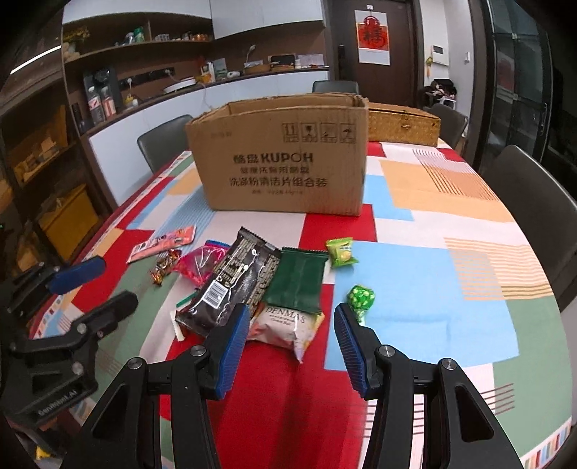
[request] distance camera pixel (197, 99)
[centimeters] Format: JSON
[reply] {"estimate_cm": 124.8}
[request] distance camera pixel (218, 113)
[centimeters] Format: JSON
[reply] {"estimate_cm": 31.0}
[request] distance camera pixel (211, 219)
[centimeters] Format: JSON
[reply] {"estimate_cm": 32.9}
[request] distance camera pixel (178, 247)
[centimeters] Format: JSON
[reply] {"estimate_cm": 29.0}
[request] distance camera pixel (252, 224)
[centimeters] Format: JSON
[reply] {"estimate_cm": 30.7}
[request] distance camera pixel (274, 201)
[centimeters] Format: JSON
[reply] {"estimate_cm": 30.5}
